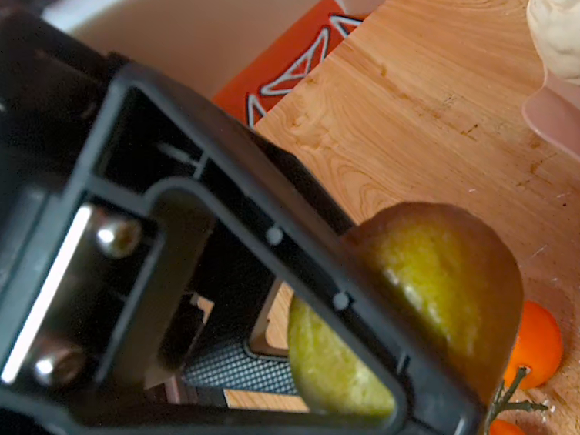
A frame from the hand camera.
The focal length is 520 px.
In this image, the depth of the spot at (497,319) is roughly 10 cm.
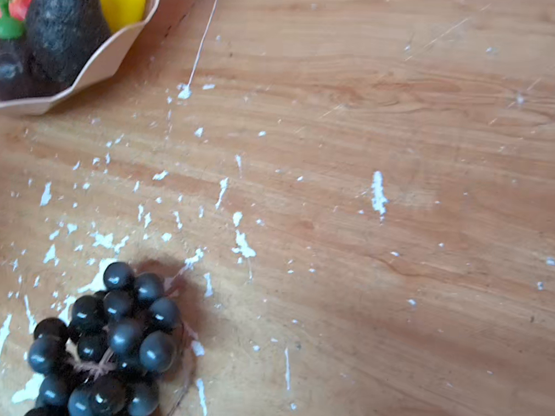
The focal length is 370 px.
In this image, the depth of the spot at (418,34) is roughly 31 cm.
